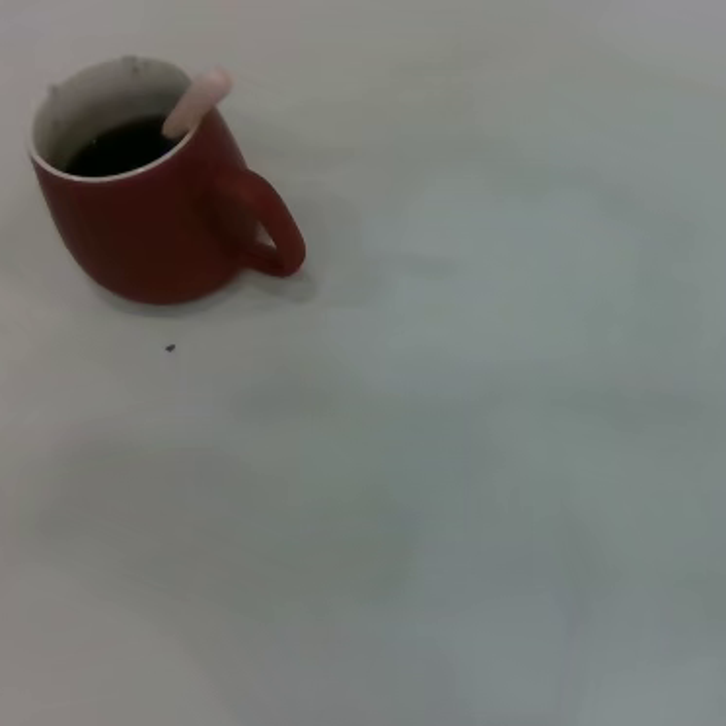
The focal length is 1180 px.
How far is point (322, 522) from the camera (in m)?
0.472
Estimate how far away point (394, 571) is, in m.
0.462
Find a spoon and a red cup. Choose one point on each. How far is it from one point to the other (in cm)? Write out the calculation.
Spoon: pixel (209, 88), depth ≈ 47.6 cm
Red cup: pixel (162, 232), depth ≈ 48.4 cm
Offset across the image ≈ 6.0 cm
Depth offset = 48.4 − 47.6 = 0.8 cm
Straight-line distance = √(offset across the image² + depth offset²) = √(6.0² + 0.8²) = 6.1 cm
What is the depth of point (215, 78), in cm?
47.3
